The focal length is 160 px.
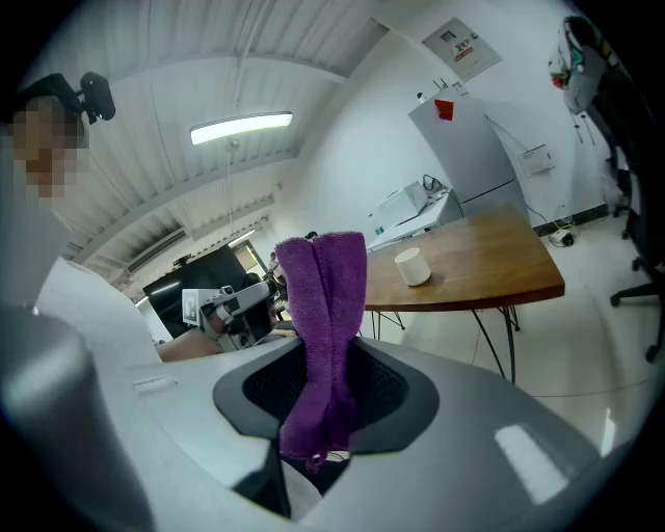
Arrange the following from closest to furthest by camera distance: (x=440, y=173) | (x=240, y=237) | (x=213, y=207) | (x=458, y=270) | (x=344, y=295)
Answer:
(x=344, y=295), (x=458, y=270), (x=440, y=173), (x=213, y=207), (x=240, y=237)

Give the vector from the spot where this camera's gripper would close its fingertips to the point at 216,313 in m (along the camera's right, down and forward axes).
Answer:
(-0.187, 0.033, 0.116)

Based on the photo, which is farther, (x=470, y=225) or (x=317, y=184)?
(x=317, y=184)

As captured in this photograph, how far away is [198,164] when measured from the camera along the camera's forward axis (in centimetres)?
168.1

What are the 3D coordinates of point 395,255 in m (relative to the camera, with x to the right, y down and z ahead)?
(0.345, -0.038, 0.816)

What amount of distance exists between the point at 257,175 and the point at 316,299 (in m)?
3.768

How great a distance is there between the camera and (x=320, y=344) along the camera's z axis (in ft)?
0.315

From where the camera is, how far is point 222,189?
2.612 metres

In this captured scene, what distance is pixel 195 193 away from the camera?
2172mm

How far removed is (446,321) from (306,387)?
1.354 metres

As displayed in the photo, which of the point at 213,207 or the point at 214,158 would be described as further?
the point at 213,207

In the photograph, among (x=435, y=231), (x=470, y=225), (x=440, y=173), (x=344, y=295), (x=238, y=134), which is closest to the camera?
(x=344, y=295)

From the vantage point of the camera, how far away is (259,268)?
504.3 centimetres

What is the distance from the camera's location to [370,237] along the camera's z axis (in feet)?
8.880

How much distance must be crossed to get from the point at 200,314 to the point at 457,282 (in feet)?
1.847

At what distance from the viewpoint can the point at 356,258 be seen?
0.099m

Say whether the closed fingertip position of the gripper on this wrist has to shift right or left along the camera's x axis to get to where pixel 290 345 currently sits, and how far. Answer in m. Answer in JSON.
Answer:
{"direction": "left", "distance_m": 0.018}

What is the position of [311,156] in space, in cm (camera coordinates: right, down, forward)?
(-39.6, -203.0, 266.3)

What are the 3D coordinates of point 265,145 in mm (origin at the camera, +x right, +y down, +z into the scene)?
(-1186, -2078, 2303)

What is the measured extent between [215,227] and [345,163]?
3.452 m

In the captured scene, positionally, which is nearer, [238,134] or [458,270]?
[458,270]

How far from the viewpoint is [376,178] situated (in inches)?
82.39

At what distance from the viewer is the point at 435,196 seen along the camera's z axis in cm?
134.5

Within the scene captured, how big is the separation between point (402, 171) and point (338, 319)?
7.515 ft

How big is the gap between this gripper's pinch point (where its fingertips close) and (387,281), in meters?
0.549

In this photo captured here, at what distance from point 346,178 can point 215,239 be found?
14.071 ft

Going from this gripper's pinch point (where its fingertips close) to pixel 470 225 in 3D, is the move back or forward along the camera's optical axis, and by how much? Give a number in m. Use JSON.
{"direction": "forward", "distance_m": 0.424}
